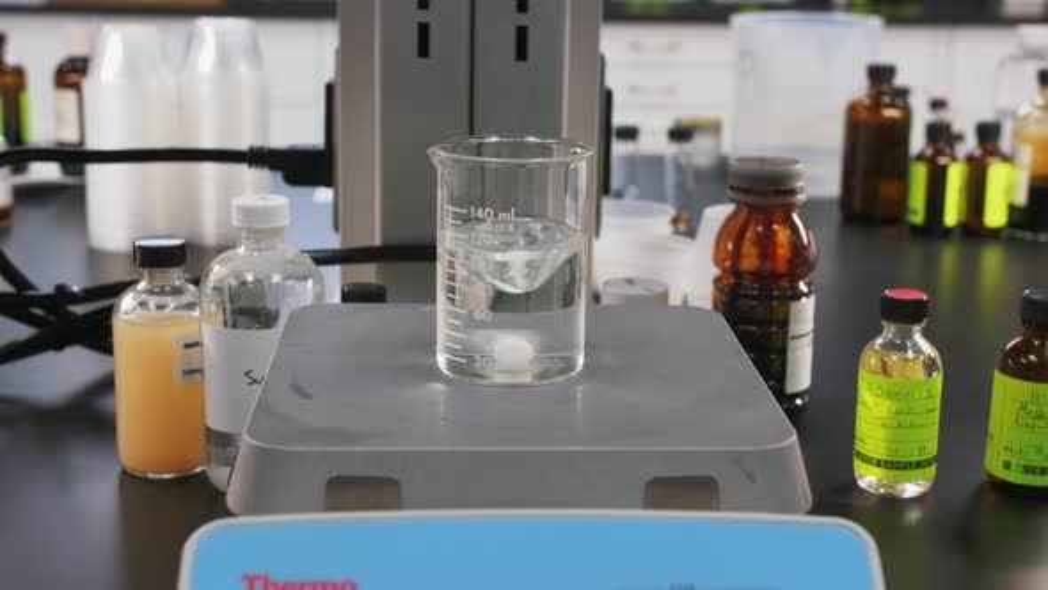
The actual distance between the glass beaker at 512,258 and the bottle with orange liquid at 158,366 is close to 20.2 centimeters.
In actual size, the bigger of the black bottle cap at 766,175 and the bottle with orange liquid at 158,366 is the bottle with orange liquid.
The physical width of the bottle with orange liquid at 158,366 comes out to 3.8 centimeters.
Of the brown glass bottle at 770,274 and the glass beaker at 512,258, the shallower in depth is the glass beaker.
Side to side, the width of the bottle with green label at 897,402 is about 3.7 centimeters.
